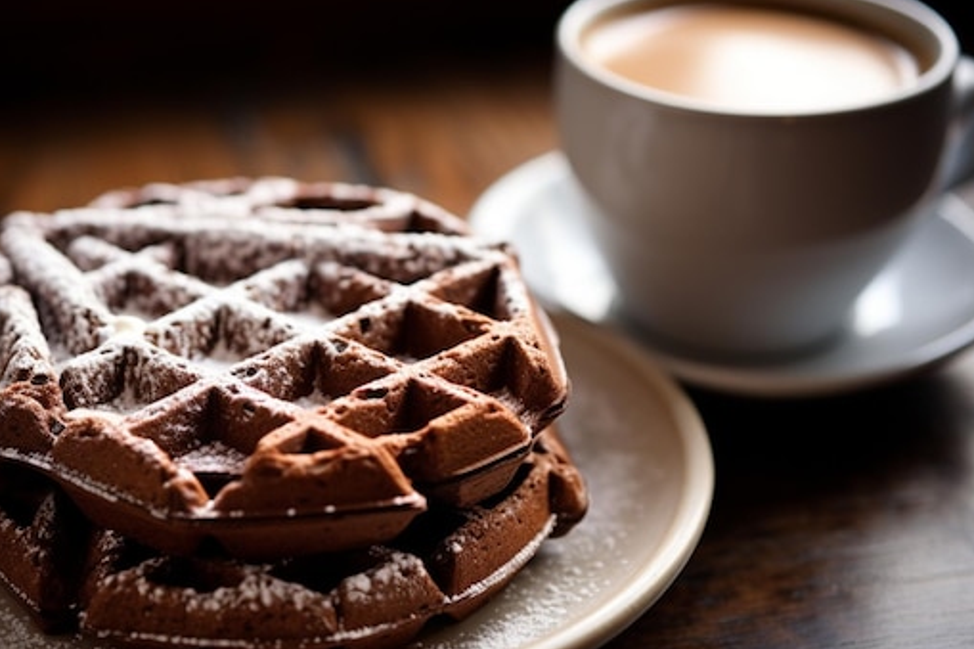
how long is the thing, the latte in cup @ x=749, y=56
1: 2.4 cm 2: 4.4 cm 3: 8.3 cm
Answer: 3: 8.3 cm
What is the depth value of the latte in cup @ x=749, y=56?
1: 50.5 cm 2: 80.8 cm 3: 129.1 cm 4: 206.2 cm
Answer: 1: 50.5 cm
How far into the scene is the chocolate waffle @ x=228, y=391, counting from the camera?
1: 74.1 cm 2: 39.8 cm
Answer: 2: 39.8 cm
